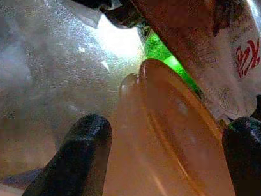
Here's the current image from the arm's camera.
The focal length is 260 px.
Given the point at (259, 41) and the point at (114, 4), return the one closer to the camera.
the point at (114, 4)
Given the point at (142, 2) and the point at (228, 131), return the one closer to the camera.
the point at (228, 131)
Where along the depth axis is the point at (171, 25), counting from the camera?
roughly 23.2 centimeters
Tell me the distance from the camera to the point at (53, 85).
roughly 22.4 centimeters
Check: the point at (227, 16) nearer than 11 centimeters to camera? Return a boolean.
false
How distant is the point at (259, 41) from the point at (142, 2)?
roughly 14.6 centimeters
